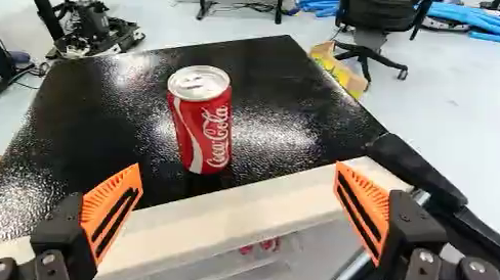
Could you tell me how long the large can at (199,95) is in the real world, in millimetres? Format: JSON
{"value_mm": 110}

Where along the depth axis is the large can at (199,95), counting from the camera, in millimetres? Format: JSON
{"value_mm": 201}

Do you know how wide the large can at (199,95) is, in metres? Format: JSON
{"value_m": 0.052}

